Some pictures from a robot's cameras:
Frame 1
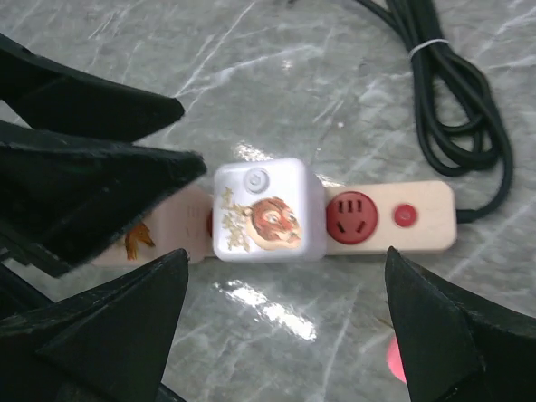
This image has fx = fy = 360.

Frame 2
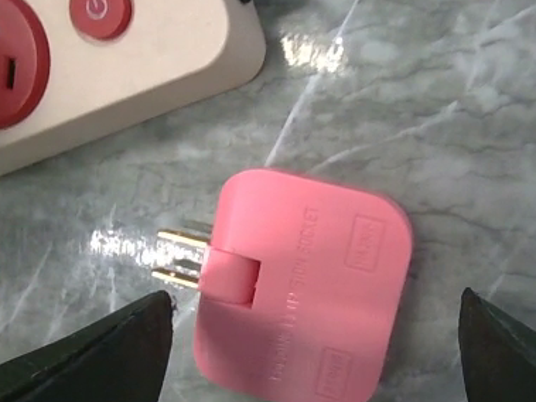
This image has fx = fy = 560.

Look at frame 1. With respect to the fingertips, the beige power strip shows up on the right side of the frame.
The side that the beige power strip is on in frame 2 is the left.
